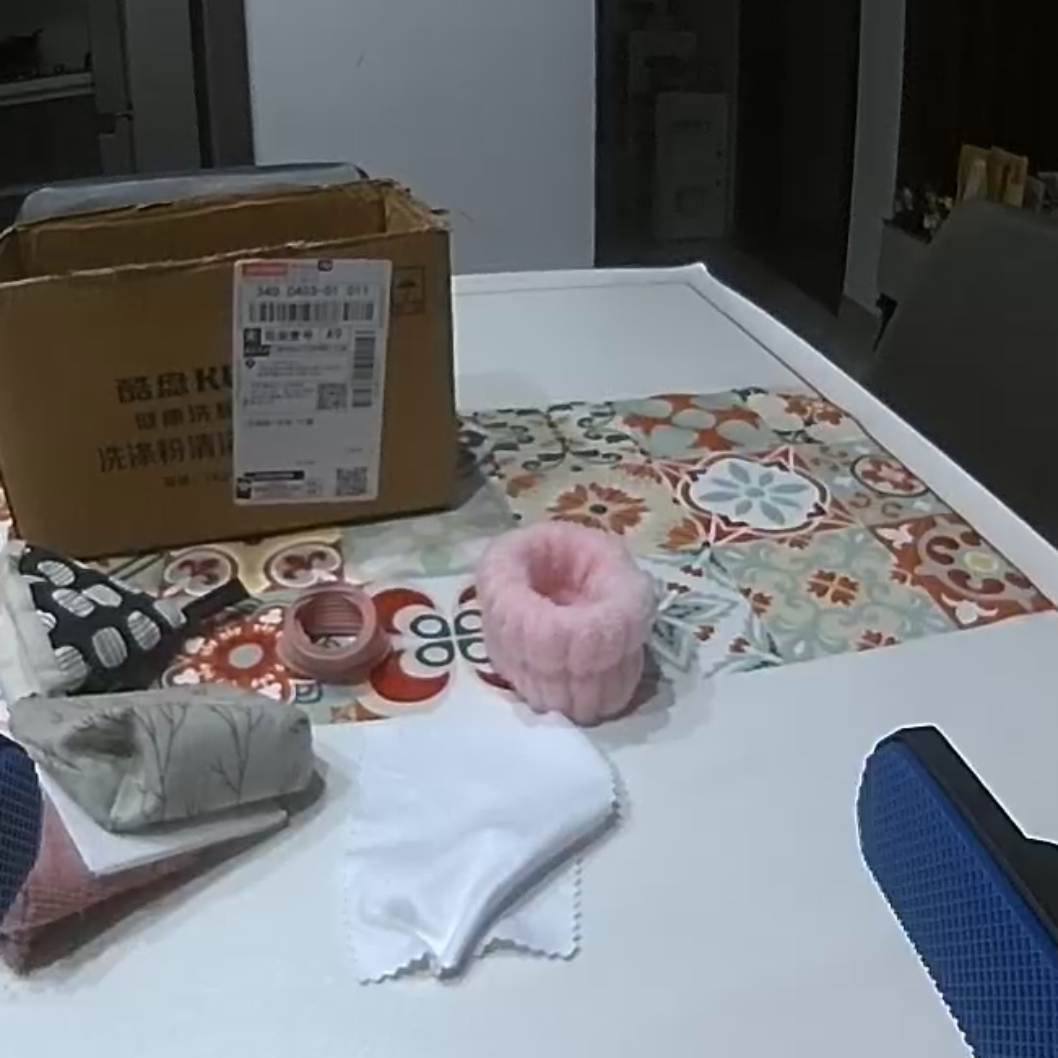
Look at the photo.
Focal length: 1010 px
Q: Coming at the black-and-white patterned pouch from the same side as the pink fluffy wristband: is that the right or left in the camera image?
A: right
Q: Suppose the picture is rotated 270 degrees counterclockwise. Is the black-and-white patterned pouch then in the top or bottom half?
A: top
